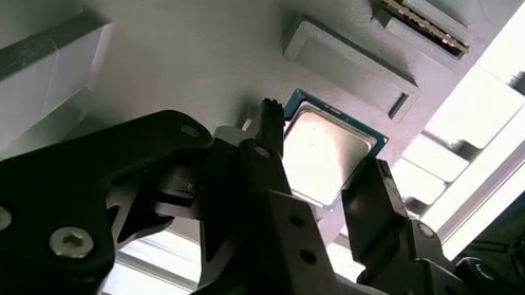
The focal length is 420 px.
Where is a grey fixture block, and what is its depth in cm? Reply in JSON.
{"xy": [315, 49], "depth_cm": 16.8}
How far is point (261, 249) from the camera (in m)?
0.083
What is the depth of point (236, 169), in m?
0.108
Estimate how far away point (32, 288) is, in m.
0.063
